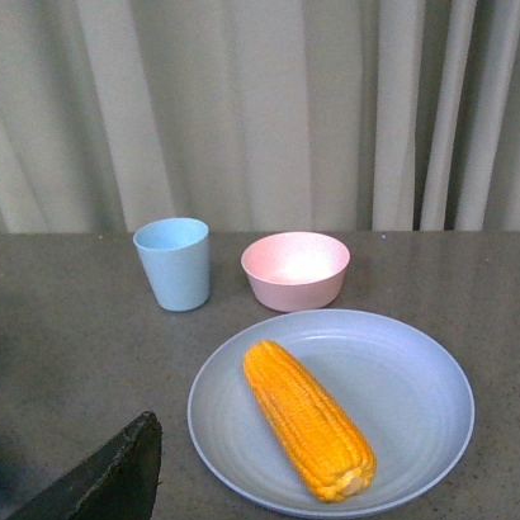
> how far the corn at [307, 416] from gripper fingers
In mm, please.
That's about 262 mm.
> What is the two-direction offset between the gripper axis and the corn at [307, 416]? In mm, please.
Move 22 mm left and 173 mm down.
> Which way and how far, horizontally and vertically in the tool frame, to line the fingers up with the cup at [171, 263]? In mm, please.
Shift 166 mm left and 145 mm down.
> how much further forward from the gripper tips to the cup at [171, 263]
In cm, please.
The cup at [171, 263]: 39.0 cm.
